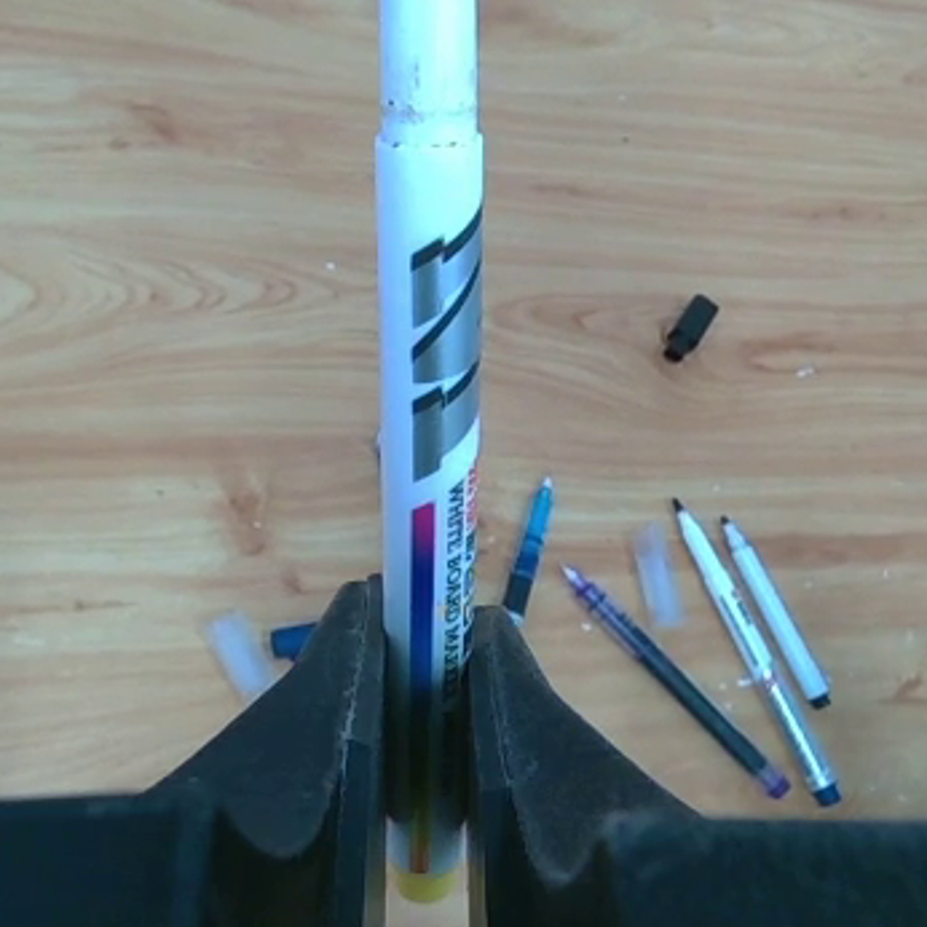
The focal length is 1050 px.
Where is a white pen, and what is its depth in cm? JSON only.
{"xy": [815, 770], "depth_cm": 40.7}
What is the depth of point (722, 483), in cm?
45.3
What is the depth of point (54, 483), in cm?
38.6
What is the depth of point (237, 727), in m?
0.095
